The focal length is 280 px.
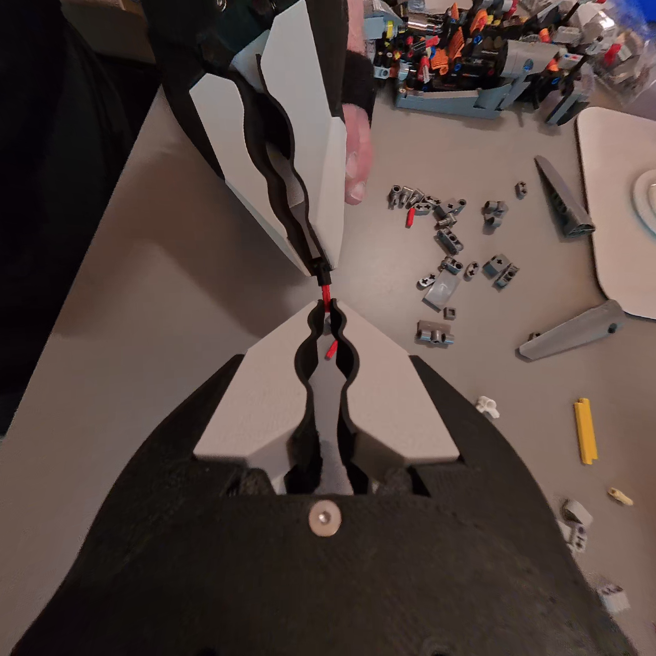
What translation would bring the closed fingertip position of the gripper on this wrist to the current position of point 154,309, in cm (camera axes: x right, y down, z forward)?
(-11.5, 0.2, 3.0)

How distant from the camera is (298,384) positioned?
0.083m

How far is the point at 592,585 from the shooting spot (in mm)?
167

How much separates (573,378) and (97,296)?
0.337 metres

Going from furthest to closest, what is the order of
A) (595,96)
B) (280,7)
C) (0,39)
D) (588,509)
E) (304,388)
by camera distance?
1. (595,96)
2. (588,509)
3. (0,39)
4. (280,7)
5. (304,388)

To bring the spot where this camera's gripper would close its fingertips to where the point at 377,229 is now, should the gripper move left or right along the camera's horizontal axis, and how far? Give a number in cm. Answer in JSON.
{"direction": "right", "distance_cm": 3.8}

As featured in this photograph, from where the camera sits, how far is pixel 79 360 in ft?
0.554

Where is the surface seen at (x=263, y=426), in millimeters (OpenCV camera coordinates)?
(-16, 25, 70)

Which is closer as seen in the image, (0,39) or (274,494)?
(274,494)

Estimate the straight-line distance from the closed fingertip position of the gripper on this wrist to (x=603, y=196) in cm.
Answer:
28.9

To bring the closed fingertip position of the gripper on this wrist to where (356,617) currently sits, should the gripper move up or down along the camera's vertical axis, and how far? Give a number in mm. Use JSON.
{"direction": "down", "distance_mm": 56}

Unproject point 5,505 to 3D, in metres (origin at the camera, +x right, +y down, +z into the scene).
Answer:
(-0.171, 0.094, 0.146)

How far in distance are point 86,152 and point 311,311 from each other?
8.33 inches

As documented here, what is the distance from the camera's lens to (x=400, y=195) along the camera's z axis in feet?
0.750

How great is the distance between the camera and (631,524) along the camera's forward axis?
179 millimetres

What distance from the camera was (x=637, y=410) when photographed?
202 millimetres

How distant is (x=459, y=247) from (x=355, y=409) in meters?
0.189

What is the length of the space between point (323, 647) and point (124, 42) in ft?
2.113

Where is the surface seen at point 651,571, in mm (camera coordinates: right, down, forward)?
(203, 153, 173)

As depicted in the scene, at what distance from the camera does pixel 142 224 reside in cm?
19.7

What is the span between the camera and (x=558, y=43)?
269mm

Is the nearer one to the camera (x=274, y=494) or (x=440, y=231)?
(x=274, y=494)

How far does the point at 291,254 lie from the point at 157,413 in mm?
126

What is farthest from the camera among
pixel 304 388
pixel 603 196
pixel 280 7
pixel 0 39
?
pixel 603 196

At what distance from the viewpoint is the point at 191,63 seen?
12.5 centimetres

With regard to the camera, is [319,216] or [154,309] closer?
[319,216]

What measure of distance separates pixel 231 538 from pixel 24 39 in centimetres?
27.5
